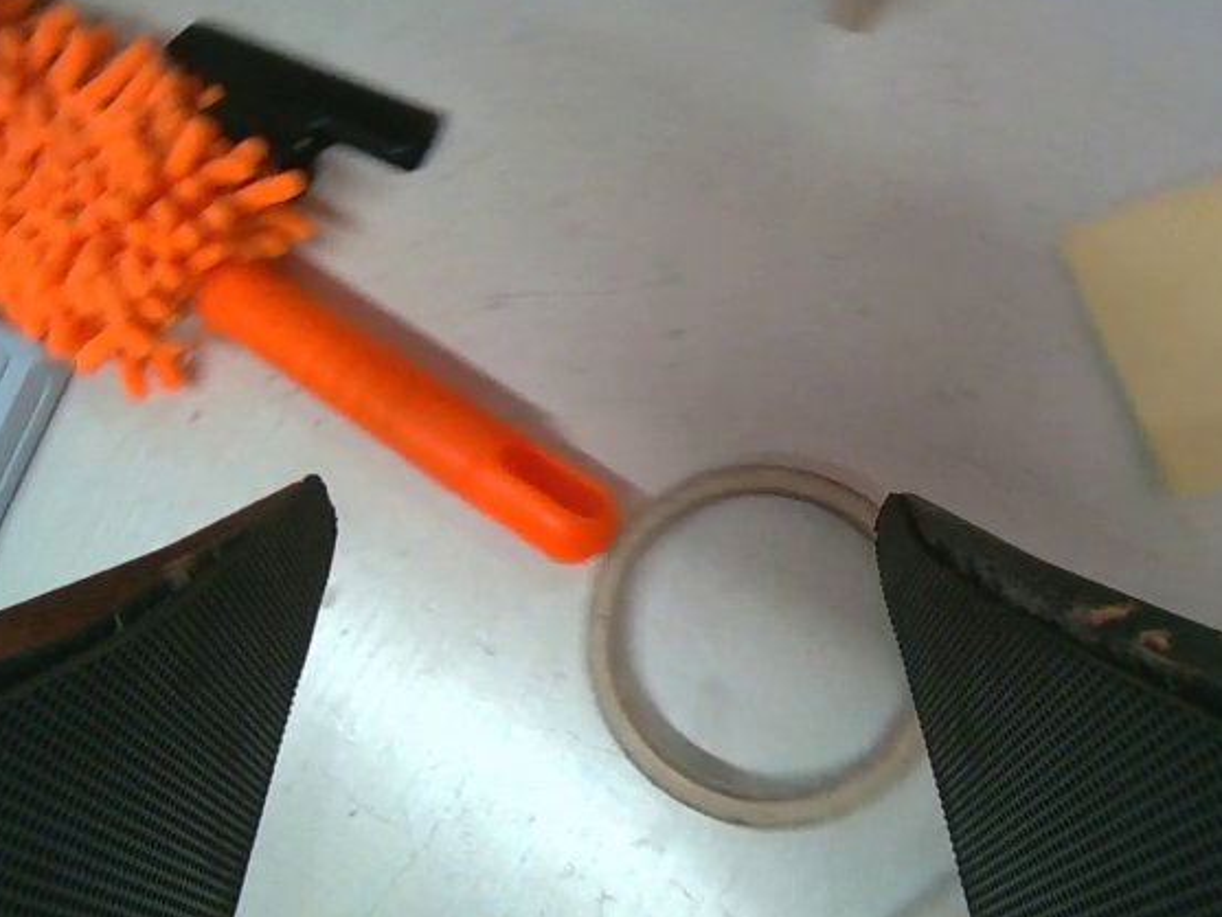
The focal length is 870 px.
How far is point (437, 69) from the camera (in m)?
0.276
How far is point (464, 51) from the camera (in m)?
0.276
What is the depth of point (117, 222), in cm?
24.3
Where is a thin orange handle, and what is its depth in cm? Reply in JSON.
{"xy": [516, 481], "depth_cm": 22.8}
